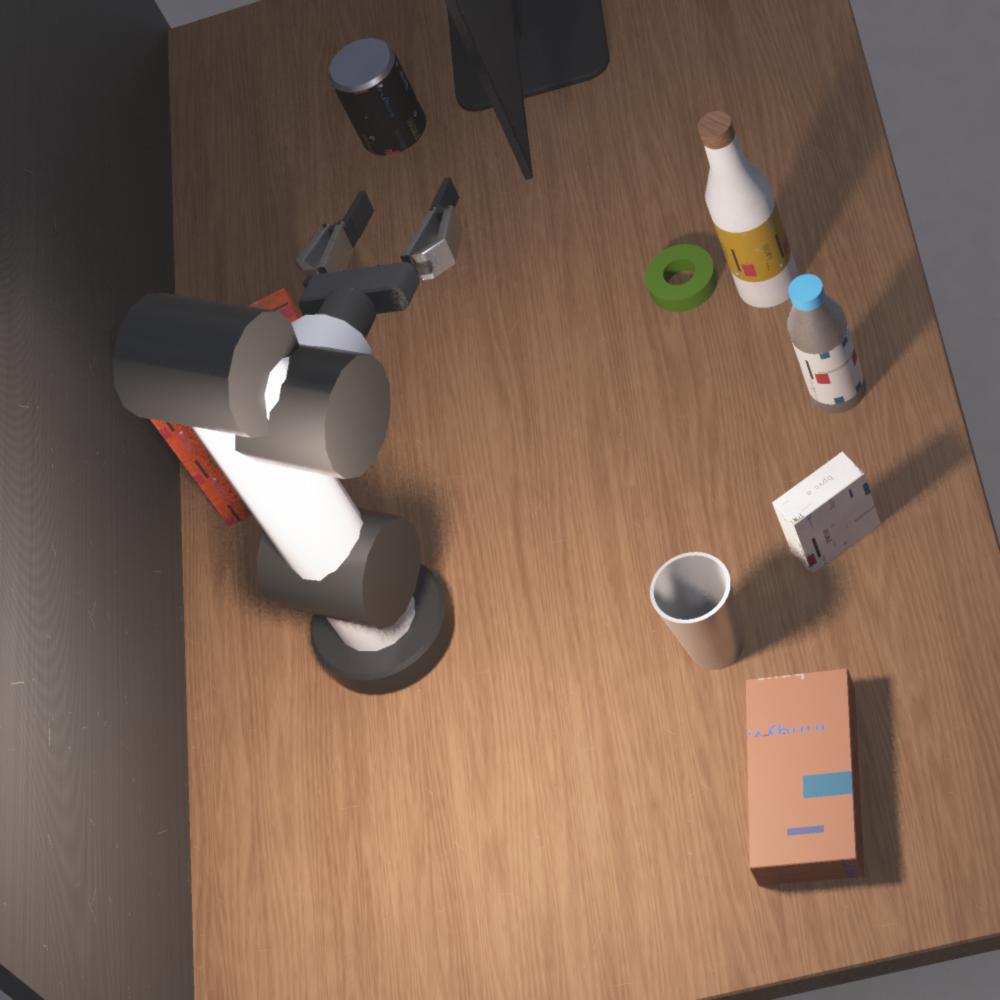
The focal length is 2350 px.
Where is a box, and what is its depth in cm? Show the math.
Pixel: (803, 778)
Edges: (797, 674), (807, 881)
Apparent size = √((807 - 797)² + (881 - 674)²) = 207 px
Actual size ≈ 17.7 cm
Depth = focal length · actual size / apparent size = 2350 · 17.7 / 207 = 200.9 cm
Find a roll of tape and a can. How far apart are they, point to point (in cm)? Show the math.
Roll of tape: pixel (685, 291), depth ≈ 225.8 cm
Can: pixel (377, 96), depth ≈ 242.8 cm
Difference in the image plane ≈ 37.4 cm
Depth difference = 242.8 - 225.8 = 17.0 cm
Distance = √(difference in the image plane² + depth difference²) = √(37.4² + 17.0²) = 41.1 cm
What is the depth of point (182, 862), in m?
2.078
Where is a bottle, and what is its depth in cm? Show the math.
Pixel: (745, 217)
Edges: (712, 219), (773, 198)
Apparent size = √((773 - 712)² + (219 - 198)²) = 65 px
Actual size ≈ 5.9 cm
Depth = focal length · actual size / apparent size = 2350 · 5.9 / 65 = 213.3 cm
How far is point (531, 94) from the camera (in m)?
2.484
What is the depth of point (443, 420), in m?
2.286
